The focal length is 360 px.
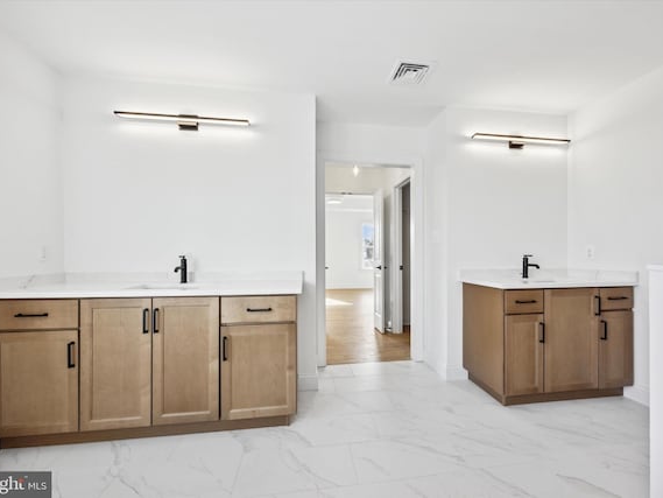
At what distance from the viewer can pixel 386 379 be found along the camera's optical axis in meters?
3.16

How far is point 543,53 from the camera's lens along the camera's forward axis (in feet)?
7.53

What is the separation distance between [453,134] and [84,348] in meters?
3.12

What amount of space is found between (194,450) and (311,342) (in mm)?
1178

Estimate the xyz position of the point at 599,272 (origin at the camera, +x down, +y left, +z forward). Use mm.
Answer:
(194, -2236, 2910)

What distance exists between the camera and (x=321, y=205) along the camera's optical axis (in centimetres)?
349

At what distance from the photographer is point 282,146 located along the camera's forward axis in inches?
113

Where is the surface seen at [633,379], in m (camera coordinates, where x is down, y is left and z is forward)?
(0.99, -2.30, 2.65)

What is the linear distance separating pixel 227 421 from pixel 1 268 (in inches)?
62.0

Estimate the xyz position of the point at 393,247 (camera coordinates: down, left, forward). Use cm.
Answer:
(-2, -83, 476)

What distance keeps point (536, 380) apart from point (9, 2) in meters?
3.92

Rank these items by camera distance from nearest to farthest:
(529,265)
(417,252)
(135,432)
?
(135,432) < (529,265) < (417,252)

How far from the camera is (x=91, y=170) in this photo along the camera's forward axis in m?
2.68

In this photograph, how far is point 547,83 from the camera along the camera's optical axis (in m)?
2.71

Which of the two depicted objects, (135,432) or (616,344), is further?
(616,344)

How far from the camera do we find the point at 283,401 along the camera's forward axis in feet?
7.41

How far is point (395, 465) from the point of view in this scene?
1856 mm

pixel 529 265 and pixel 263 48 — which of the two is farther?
pixel 529 265

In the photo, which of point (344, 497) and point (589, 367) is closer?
point (344, 497)

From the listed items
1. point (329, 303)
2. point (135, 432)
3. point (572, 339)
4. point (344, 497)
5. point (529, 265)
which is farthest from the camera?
point (329, 303)

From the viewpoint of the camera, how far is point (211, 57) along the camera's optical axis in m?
2.41

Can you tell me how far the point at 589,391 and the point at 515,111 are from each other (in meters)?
2.41

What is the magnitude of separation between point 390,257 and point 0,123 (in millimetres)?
3961
